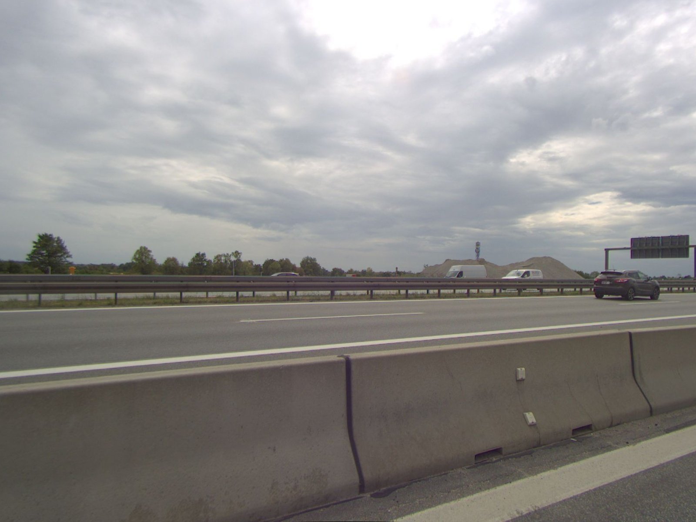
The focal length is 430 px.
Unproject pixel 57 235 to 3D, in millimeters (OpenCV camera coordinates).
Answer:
(-49407, -4123, 73250)

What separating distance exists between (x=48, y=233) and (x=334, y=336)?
80.1 meters

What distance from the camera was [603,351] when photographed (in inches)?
172

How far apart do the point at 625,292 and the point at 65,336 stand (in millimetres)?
24842

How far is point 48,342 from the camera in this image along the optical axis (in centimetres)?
723

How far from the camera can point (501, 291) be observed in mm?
23997

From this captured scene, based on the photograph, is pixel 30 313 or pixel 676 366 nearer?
pixel 676 366

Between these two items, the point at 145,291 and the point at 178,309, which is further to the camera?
the point at 145,291

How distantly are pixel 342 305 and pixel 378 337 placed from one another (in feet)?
18.5

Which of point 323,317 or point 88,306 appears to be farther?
point 88,306

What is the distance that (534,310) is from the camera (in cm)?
1419

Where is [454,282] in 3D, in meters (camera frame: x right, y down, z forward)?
(5.37, 1.03, 21.42)

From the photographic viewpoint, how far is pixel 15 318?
9645mm

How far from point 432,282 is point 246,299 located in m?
9.34

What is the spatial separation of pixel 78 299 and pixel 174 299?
284 centimetres

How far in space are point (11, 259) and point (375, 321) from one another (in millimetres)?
71843

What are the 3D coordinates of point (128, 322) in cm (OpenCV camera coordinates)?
(-489, 131, 958)

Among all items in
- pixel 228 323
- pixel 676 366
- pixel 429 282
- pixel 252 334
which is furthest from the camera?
pixel 429 282

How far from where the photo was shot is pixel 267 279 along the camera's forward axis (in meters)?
16.3

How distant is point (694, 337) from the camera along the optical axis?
5.33m

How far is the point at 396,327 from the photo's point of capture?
9.86 metres

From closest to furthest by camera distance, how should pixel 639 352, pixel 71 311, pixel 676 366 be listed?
1. pixel 639 352
2. pixel 676 366
3. pixel 71 311

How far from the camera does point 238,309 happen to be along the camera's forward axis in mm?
12468
